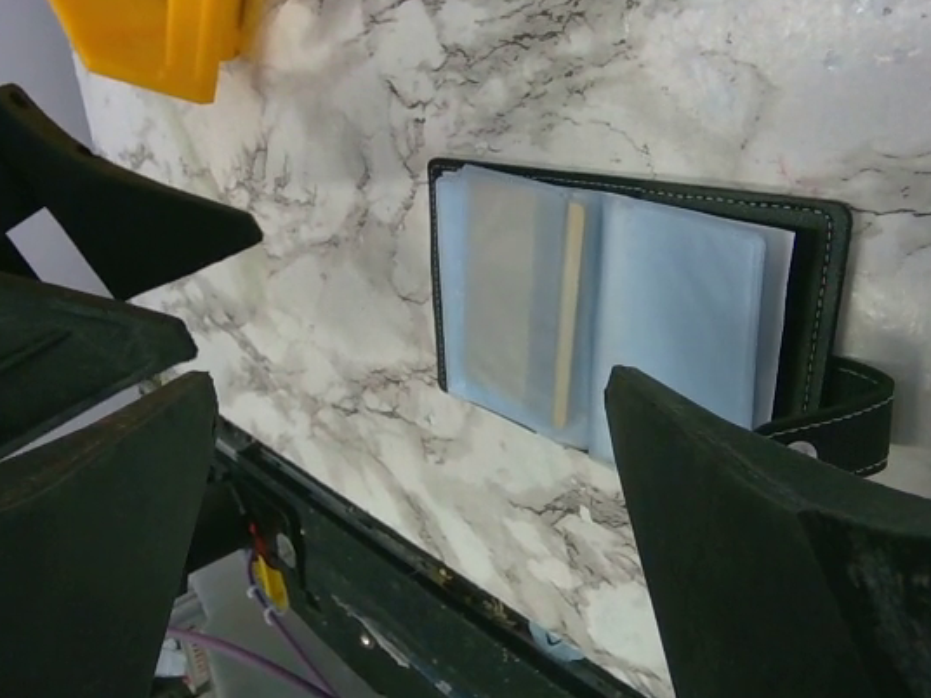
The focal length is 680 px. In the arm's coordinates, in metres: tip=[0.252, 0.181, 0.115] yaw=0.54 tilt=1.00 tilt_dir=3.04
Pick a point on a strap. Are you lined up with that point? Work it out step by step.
Strap: pixel (846, 433)
Going straight down, the gripper lands at: (655, 293)
Error right in the image: about 0.060 m
Error up in the image: about -0.016 m
Image right, in the arm's axes = (cos(yaw), sin(yaw)) = (cos(0.54), sin(0.54)) = (0.858, 0.514)
Image up, in the arm's axes = (-sin(yaw), cos(yaw)) = (-0.514, 0.858)
Move = error right * image right + error up * image up = 0.060 * (0.858, 0.514) + (-0.016) * (-0.514, 0.858) = (0.060, 0.017) m
New position = tip + move = (0.252, 0.181) + (0.060, 0.017) = (0.312, 0.198) m
Length of the move = sqrt(0.060^2 + 0.017^2) = 0.062 m
Lined up (within 0.02 m)? 0.062 >= 0.02, so no
